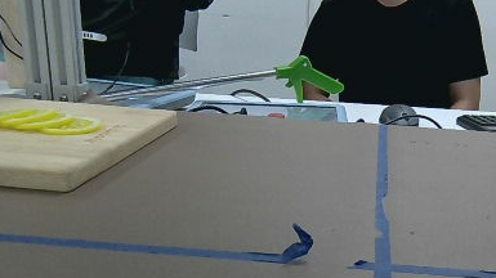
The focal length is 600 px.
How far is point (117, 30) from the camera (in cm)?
162.3
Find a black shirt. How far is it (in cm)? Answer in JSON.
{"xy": [392, 54], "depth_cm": 165.3}
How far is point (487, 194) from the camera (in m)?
0.505
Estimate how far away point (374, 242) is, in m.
0.399
